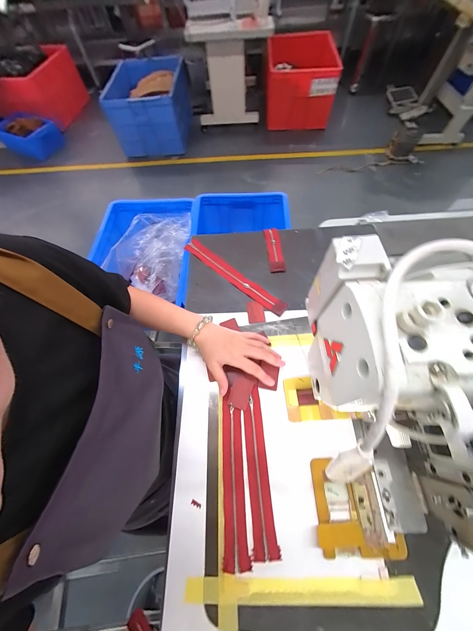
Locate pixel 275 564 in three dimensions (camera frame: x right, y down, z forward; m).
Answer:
(0.052, 0.335, 0.302)

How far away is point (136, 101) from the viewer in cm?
192.8

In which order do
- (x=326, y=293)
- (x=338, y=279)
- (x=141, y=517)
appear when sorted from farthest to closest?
1. (x=141, y=517)
2. (x=326, y=293)
3. (x=338, y=279)

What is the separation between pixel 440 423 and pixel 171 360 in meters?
0.543

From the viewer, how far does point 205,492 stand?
1.127 feet

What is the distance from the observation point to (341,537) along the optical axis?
307 mm

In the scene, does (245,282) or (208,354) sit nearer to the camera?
(208,354)

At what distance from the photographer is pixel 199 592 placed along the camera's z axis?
11.52 inches

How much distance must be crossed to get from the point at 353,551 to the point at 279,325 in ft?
1.115

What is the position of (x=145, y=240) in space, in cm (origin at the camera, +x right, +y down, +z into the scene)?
(-34.6, -28.5, 85.0)

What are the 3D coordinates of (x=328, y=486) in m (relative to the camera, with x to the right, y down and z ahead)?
(0.138, 0.256, 0.335)

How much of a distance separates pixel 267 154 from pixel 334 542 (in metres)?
2.600

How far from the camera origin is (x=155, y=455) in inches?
12.68

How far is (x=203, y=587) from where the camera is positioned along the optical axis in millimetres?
295

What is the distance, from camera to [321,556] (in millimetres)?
304

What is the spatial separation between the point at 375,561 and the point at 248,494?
17.9cm

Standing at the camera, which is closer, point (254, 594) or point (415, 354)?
point (415, 354)

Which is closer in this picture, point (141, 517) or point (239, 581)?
point (239, 581)

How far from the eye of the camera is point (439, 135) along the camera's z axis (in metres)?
1.853

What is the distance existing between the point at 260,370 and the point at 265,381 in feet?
0.064

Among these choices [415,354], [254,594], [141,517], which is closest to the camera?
[415,354]

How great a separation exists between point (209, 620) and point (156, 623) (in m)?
0.349

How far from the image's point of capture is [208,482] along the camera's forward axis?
1.146 ft
